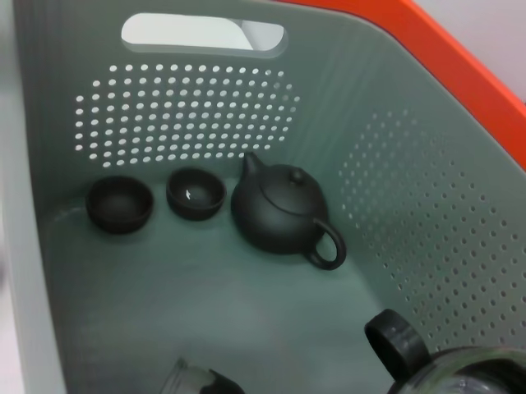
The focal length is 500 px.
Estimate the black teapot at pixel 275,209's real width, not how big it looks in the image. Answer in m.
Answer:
Close to 0.084 meters.
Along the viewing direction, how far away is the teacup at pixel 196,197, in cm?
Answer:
It's roughly 40.1 centimeters from the lens.
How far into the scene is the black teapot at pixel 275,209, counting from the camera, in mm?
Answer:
Its depth is about 384 millimeters.
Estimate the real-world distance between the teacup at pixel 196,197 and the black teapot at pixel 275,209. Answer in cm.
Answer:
6.7 centimeters
